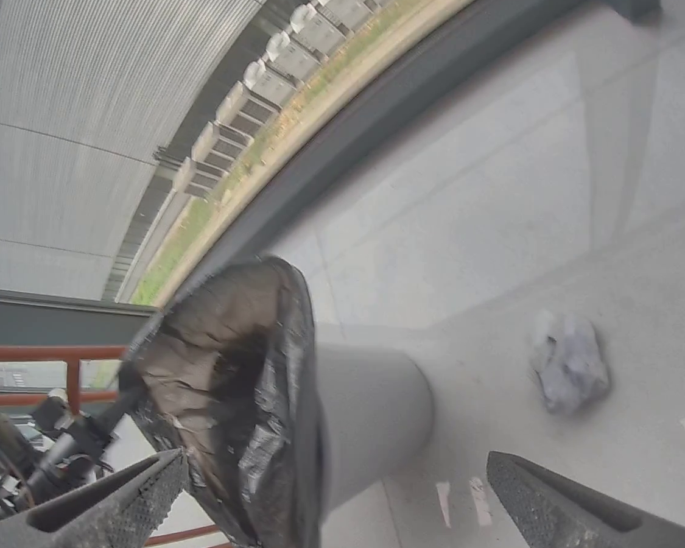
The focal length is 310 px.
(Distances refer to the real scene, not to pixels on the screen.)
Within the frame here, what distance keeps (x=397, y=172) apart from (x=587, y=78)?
1.053 ft

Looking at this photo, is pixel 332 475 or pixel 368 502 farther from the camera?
pixel 368 502

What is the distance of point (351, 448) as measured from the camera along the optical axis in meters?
0.25

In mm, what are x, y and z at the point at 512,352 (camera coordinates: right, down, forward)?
(211, 94, 354)

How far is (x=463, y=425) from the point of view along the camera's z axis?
0.38 metres

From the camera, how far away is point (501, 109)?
40.3cm

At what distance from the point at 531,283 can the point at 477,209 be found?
0.415ft

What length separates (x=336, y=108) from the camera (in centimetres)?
54.6

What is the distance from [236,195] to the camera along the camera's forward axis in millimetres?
692

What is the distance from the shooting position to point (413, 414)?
0.36m

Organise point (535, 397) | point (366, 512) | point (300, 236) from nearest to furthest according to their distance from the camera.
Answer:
1. point (535, 397)
2. point (366, 512)
3. point (300, 236)

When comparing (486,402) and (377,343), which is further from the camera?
(377,343)

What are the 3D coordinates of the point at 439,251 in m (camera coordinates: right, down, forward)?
(0.140, -0.033, 0.447)

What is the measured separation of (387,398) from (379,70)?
509 mm

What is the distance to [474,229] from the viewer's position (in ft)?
1.37

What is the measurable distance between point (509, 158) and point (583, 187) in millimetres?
109

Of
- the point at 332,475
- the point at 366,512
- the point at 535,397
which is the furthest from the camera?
the point at 366,512

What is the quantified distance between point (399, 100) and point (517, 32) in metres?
0.21

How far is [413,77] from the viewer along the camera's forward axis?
453 millimetres

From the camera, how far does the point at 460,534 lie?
0.33 meters

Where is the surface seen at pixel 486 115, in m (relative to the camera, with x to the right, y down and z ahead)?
(0.210, -0.234, 0.419)

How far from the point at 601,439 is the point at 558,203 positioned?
0.28m

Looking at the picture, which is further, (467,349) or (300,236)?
(300,236)
